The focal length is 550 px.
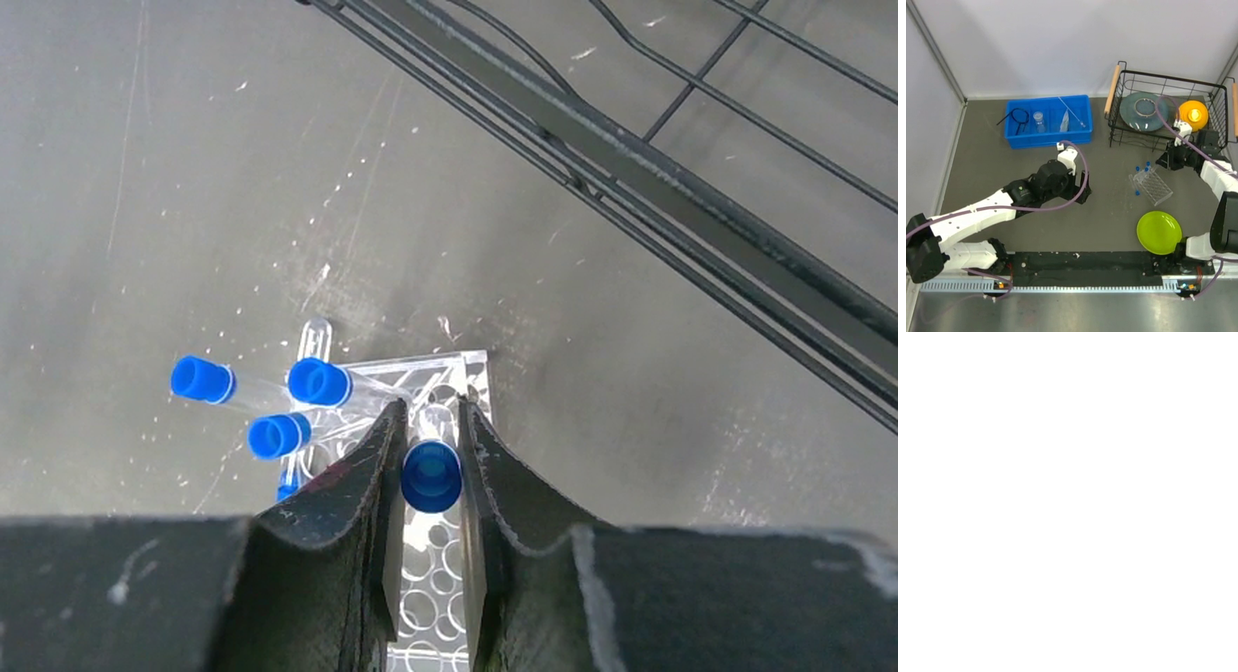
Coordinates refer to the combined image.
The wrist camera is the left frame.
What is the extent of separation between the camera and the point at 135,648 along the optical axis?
0.095 feet

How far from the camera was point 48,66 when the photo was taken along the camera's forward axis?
315mm

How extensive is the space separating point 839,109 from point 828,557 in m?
0.210

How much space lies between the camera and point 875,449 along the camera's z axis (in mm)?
183

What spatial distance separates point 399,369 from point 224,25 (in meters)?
0.199

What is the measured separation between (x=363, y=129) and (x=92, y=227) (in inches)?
6.77

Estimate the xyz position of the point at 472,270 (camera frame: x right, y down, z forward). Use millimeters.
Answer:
(10, -30, 230)

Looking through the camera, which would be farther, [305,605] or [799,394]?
[799,394]

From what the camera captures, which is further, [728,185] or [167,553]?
[728,185]

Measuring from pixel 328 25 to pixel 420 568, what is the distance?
0.249m

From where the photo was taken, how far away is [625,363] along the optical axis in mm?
210

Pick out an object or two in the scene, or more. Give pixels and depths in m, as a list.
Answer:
- rack (474, 369): 0.223 m

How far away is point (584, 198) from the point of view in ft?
0.707

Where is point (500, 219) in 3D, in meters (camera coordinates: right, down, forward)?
(0.021, -0.050, 0.227)

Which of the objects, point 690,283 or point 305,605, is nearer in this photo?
point 305,605

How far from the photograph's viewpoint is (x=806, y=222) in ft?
0.623

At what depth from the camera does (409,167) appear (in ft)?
0.786

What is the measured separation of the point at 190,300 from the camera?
0.917ft
